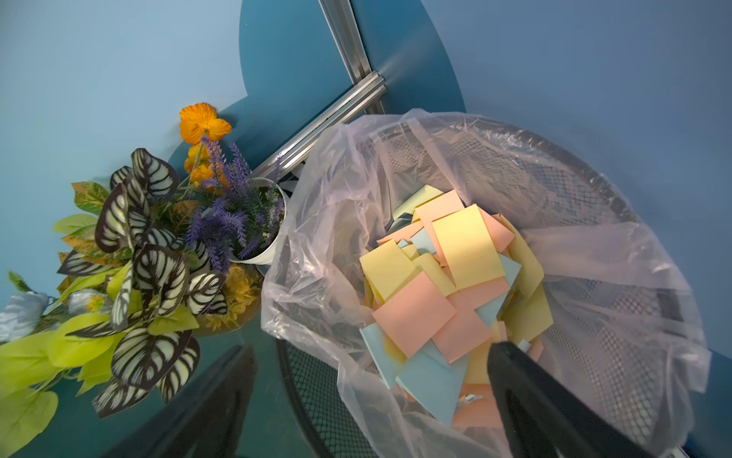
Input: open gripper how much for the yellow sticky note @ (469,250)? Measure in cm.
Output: around 4.4 cm
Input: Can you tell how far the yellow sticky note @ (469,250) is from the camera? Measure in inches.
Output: around 9.6 in
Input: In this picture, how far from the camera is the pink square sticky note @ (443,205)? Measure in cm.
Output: around 25.4 cm
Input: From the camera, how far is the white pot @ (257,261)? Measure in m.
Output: around 0.397 m
